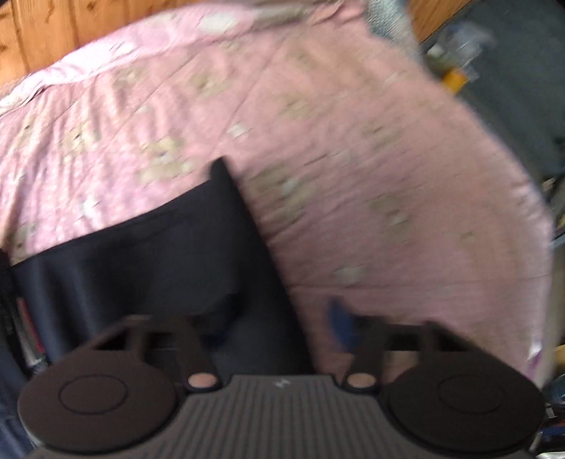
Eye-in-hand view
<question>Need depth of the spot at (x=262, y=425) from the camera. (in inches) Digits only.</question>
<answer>1.7</answer>
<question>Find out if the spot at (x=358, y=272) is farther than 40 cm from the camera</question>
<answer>No.</answer>
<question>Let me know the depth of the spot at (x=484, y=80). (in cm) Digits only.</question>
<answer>99.4</answer>
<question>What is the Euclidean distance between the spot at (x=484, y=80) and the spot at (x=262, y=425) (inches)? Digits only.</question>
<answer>67.1</answer>
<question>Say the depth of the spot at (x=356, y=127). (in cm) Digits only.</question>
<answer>34.8</answer>
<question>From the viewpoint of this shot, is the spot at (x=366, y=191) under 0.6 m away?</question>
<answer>Yes.</answer>
